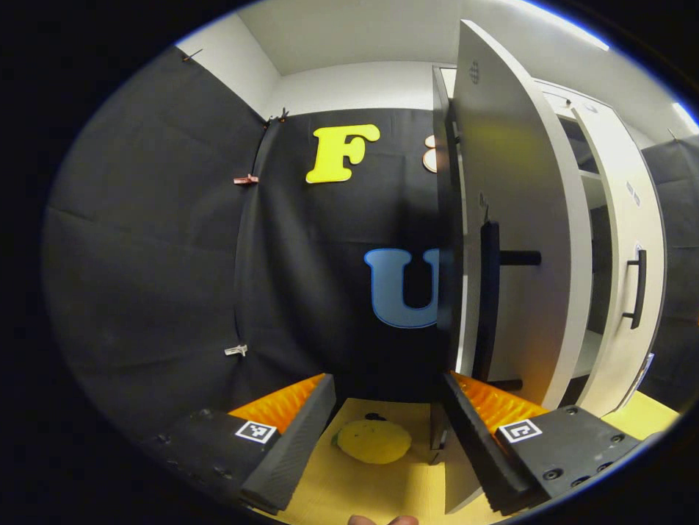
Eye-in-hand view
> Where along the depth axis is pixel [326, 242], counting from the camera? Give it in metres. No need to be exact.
approximately 0.86 m
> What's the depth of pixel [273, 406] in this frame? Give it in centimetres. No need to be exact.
approximately 10 cm
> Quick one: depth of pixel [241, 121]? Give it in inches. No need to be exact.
approximately 29 in
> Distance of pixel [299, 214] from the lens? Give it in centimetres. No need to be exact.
approximately 87 cm
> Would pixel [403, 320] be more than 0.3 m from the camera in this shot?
yep
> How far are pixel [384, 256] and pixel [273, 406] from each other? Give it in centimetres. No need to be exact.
approximately 75 cm
